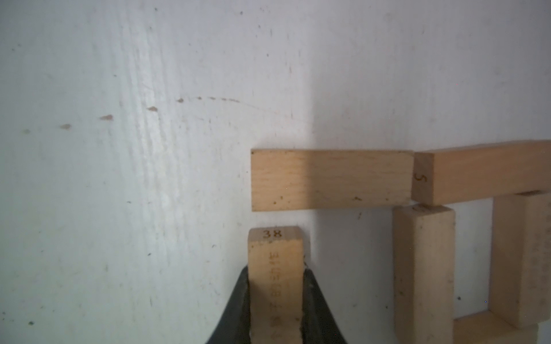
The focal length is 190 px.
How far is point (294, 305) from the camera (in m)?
0.086
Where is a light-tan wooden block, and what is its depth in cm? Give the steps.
Pixel: (297, 179)
Endpoints: (251, 180), (411, 180)
Span in pixels = 411 − 251 = 160 px
Actual span ≈ 7.4 cm
Depth = focal length × actual span ÷ span in pixels = 190 × 7.4 ÷ 160 = 8.8 cm
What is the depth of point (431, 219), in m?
0.095
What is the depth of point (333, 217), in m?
0.102
